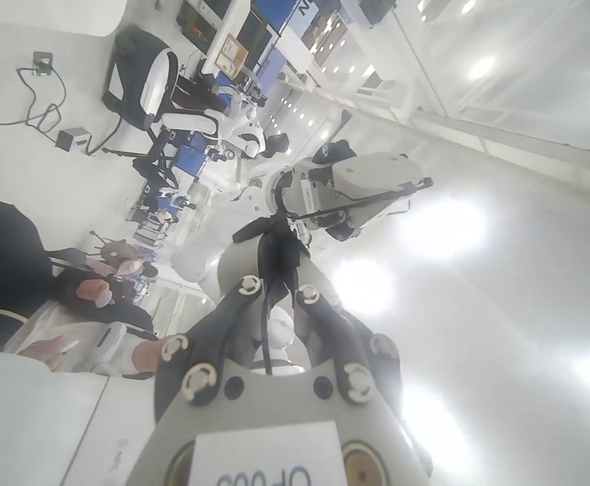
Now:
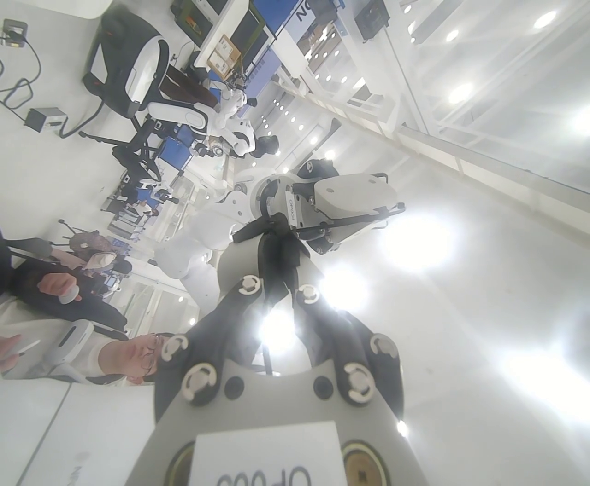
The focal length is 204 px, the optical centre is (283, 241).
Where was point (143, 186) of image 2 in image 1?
[162, 194]
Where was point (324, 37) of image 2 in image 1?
[329, 29]
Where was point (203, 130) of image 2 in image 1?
[215, 135]
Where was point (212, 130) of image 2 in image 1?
[223, 134]
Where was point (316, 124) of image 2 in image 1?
[326, 119]
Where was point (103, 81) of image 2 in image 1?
[120, 98]
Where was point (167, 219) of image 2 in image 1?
[186, 224]
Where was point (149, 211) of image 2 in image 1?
[170, 218]
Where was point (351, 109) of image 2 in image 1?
[361, 99]
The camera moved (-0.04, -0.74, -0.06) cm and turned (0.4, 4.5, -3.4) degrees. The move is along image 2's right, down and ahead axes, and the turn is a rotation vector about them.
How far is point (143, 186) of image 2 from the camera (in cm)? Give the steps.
Match in image 1: (162, 194)
Lens distortion: small
Corrected for the turn = (162, 194) rotated by (-0.4, -4.5, 3.4) degrees = (143, 185)
Shift in y = 185 - 186 = -1 px, too small to triangulate
Depth by eye: about 417.5 cm
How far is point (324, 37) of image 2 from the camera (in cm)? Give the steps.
Match in image 1: (329, 29)
Lens distortion: small
Corrected for the turn = (329, 29) rotated by (-0.4, -4.5, 3.4) degrees = (324, 38)
Shift in y = 38 - 37 = 1 px, too small to triangulate
Depth by eye: about 541.2 cm
